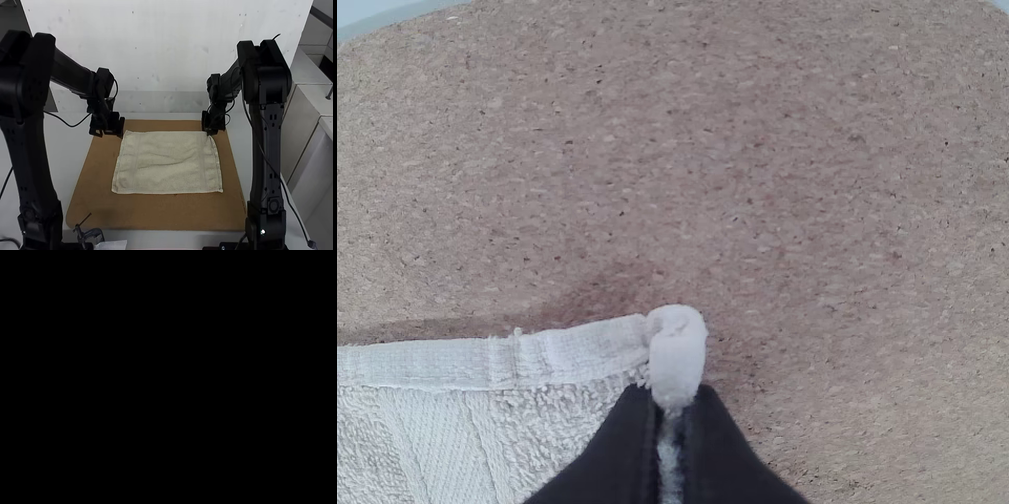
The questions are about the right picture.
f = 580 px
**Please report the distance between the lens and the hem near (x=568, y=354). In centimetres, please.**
10.2 centimetres

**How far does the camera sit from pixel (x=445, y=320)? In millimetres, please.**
105 millimetres

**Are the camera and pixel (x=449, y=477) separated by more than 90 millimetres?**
Yes

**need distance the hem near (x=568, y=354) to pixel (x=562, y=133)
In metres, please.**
0.040 metres

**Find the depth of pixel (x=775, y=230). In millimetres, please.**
99 millimetres

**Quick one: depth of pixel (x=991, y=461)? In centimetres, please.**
10.3 centimetres

